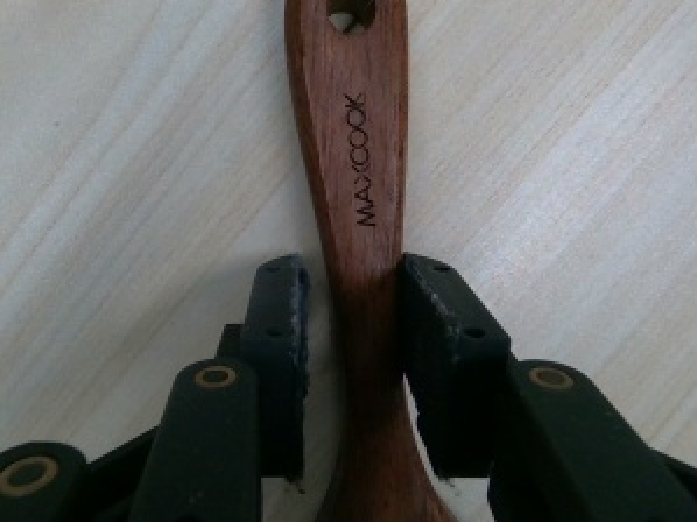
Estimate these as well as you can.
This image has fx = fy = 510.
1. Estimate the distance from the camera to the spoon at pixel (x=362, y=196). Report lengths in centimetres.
8.8
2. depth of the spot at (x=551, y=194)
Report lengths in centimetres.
11.5
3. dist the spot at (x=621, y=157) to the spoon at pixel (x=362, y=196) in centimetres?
6.5
